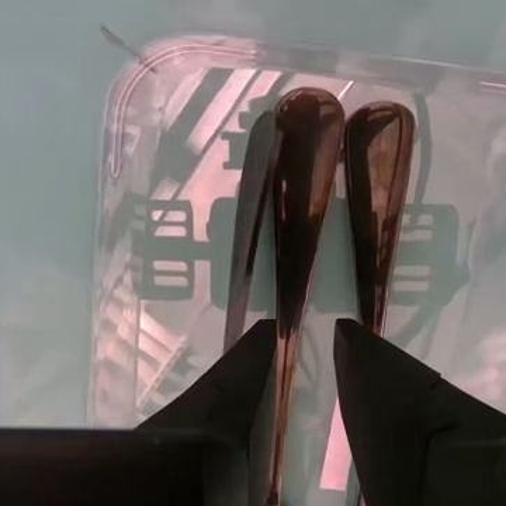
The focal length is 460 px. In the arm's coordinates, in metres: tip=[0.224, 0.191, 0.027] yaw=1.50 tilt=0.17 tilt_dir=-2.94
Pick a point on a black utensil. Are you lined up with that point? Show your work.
Black utensil: at (293, 211)
Going straight down, the gripper lands at: (299, 301)
Error right in the image ≈ -0.003 m
Error up in the image ≈ 0.028 m
Image right, in the arm's axes = (cos(yaw), sin(yaw)) = (cos(1.50), sin(1.50)) = (0.071, 0.997)
Image up, in the arm's axes = (-sin(yaw), cos(yaw)) = (-0.997, 0.071)
Move = error right * image right + error up * image up = -0.003 * (0.071, 0.997) + 0.028 * (-0.997, 0.071) = (-0.028, -0.001) m
New position = tip + move = (0.224, 0.191) + (-0.028, -0.001) = (0.196, 0.190) m
Length of the move = sqrt((-0.028)^2 + (-0.001)^2) = 0.028 m
Lined up (within 0.02 m)? 0.028 >= 0.02, so no
